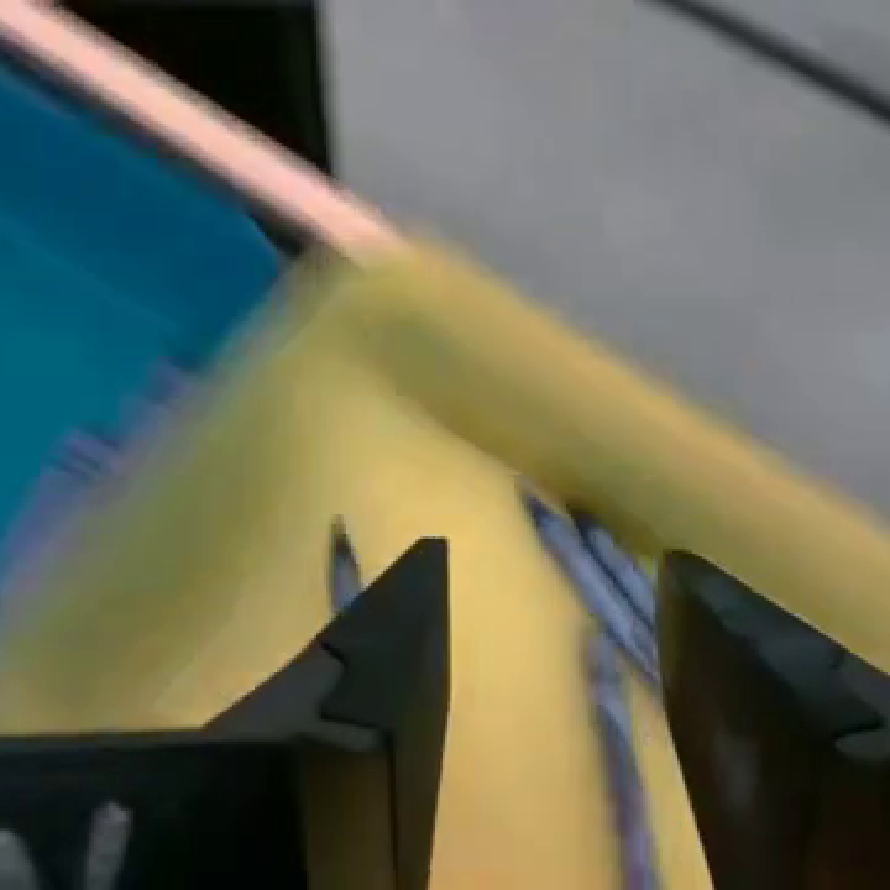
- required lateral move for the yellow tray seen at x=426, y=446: Left
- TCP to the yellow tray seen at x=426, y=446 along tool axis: 4 in
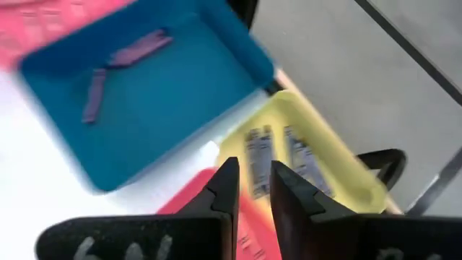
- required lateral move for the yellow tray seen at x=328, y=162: Right
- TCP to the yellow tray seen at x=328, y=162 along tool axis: 7 in
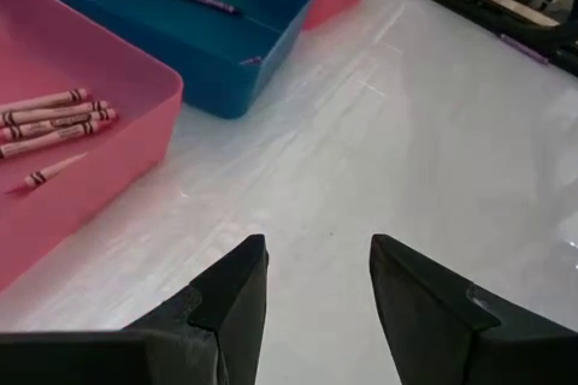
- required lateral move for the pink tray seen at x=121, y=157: Left
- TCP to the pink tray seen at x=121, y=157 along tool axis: 5 in
